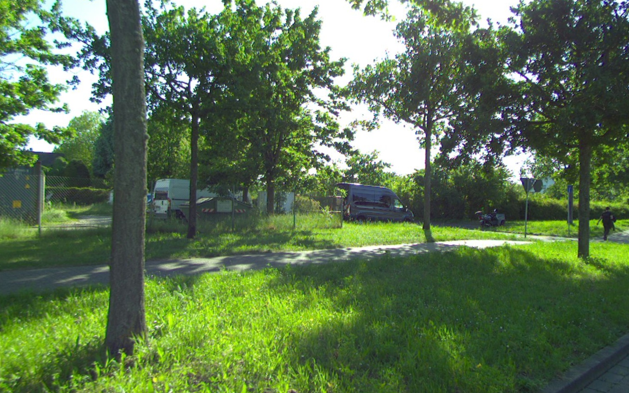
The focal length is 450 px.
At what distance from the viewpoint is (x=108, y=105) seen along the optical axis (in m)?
11.5

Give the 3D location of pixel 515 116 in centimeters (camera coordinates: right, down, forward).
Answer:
(551, -212, 1300)

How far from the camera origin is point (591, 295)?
23.2 feet

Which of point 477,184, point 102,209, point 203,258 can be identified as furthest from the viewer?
point 477,184

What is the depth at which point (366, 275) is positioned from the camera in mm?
8274

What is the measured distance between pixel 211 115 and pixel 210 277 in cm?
857

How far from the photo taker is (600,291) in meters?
7.45

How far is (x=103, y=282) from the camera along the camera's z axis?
587cm

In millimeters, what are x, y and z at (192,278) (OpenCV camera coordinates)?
(-1852, 1200, 6696)

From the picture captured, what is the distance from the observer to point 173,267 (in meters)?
8.25

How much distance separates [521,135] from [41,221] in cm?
2123

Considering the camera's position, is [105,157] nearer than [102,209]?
No

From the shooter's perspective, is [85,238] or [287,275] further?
[85,238]

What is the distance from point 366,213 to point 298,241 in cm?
1623

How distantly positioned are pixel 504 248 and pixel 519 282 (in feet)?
15.1

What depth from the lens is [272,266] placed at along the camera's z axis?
7897 mm

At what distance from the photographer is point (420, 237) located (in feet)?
52.1

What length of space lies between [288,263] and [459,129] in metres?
6.50

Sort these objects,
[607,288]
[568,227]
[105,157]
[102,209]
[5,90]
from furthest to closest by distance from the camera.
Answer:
1. [105,157]
2. [102,209]
3. [568,227]
4. [5,90]
5. [607,288]

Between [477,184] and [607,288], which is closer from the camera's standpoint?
[607,288]

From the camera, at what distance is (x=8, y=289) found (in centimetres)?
585

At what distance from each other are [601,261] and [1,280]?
12.3m

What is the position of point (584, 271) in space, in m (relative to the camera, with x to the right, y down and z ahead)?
(5.71, 1.54, 10.05)
